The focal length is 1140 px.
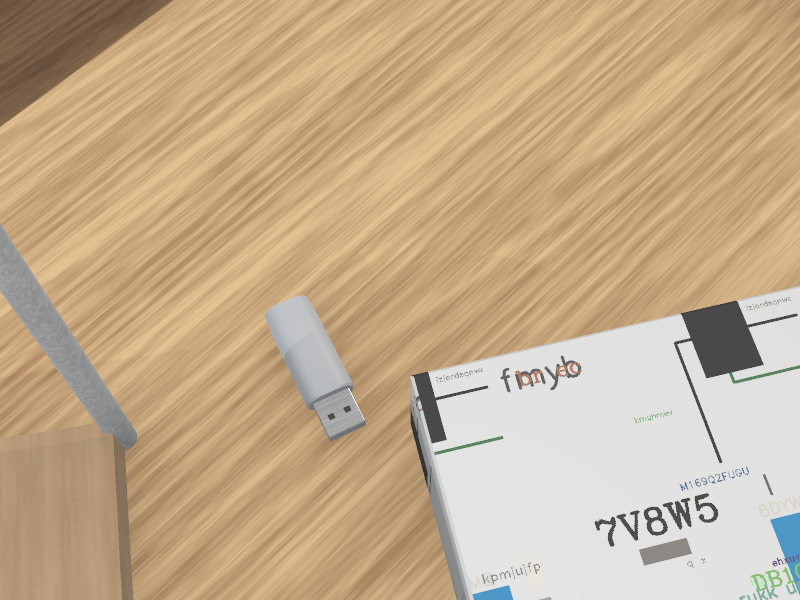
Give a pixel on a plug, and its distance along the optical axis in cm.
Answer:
[315,365], 34.7 cm

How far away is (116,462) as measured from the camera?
13.07 inches

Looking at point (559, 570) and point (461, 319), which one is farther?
point (461, 319)

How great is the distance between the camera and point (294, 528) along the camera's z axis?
336 mm

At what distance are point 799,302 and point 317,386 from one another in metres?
0.14

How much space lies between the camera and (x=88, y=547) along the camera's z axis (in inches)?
12.54

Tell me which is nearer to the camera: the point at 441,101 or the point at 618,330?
the point at 618,330

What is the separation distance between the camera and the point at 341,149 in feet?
1.29

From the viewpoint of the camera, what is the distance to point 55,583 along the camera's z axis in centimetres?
31.4

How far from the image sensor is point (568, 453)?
0.993 feet

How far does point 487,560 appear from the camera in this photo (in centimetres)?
29.0

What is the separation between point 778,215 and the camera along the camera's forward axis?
0.38 metres

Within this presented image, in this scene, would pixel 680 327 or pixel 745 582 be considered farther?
pixel 680 327

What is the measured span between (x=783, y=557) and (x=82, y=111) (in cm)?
27.1

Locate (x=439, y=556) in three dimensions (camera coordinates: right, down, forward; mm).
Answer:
(11, 74, 331)

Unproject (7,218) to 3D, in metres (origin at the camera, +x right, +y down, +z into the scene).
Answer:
(-0.131, -0.027, 0.383)

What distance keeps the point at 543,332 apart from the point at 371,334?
0.179 feet

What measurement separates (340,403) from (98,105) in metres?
0.14
